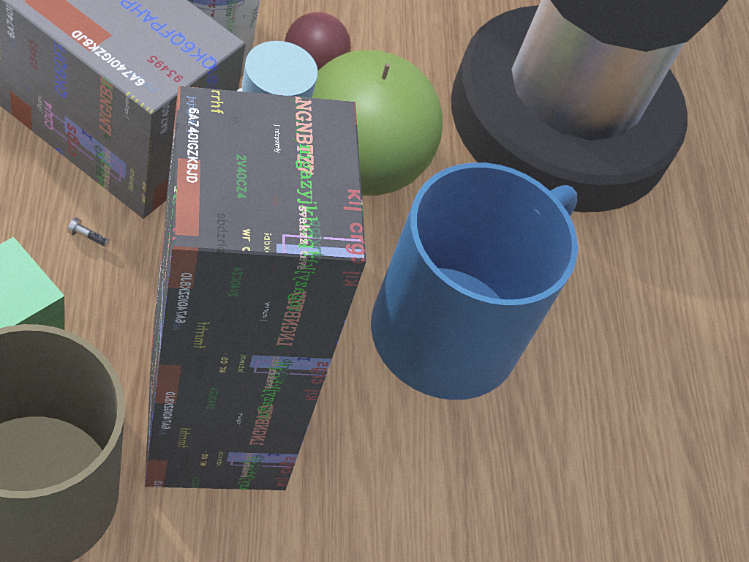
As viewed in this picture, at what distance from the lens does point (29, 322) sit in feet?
1.885

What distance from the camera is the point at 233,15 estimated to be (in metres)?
0.674

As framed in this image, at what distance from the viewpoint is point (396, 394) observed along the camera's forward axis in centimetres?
63.5

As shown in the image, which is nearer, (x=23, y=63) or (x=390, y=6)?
(x=23, y=63)

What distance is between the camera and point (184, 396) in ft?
1.655

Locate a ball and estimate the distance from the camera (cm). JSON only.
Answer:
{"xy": [320, 36], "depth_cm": 71.1}

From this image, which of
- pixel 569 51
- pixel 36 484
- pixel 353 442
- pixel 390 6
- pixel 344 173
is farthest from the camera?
pixel 390 6

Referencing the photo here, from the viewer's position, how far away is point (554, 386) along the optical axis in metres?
0.658

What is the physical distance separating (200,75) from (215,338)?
0.191 metres

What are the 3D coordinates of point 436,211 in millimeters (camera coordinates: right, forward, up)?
(32, 627, 35)

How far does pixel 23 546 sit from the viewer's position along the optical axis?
0.520 meters

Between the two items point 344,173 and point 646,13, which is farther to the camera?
point 646,13

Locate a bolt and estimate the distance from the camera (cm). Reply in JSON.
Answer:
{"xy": [86, 232], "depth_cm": 64.2}

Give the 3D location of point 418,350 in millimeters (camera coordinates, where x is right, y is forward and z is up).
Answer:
(22, 612, -35)

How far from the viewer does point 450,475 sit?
61.6cm

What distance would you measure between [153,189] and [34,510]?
0.697ft

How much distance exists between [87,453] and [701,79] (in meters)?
0.475

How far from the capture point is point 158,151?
0.623 metres

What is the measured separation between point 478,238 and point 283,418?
17.8 centimetres
